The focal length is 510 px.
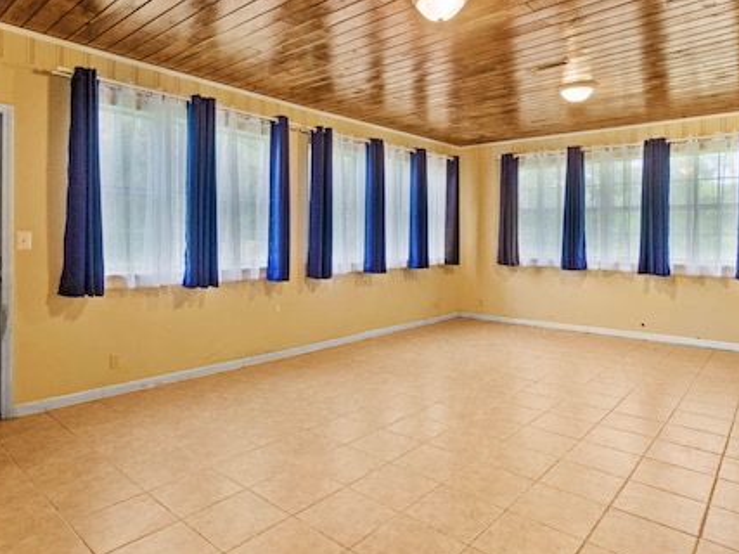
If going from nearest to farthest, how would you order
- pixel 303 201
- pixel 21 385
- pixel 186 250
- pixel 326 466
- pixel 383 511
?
pixel 383 511
pixel 326 466
pixel 21 385
pixel 186 250
pixel 303 201

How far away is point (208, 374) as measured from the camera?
15.6ft

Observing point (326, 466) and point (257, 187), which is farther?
point (257, 187)

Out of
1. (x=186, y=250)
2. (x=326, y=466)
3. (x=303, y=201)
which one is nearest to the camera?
(x=326, y=466)

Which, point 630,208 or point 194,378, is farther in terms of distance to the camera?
point 630,208

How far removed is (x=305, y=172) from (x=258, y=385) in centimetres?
236

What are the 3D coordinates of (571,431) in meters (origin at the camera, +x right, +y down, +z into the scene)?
(1.36, 1.04, 3.52)

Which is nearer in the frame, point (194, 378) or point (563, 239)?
point (194, 378)

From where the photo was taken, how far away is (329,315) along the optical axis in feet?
19.7

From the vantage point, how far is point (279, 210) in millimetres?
5105

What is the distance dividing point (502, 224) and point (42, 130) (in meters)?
5.69

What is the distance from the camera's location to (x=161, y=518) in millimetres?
2426

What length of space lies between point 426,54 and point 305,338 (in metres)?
3.22

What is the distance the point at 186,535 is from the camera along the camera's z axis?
2.30 m

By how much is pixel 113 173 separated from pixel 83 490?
7.88ft

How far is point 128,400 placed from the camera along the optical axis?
4.04 meters

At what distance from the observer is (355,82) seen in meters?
4.65

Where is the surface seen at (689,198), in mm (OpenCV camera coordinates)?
(3709, -922, 5936)

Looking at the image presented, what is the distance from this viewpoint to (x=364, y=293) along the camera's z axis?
6.45 m

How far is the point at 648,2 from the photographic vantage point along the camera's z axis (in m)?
3.03

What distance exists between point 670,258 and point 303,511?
18.0ft

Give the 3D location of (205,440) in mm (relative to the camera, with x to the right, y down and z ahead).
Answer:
(-1048, 1035, 3309)

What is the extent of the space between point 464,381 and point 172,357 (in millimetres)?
2607
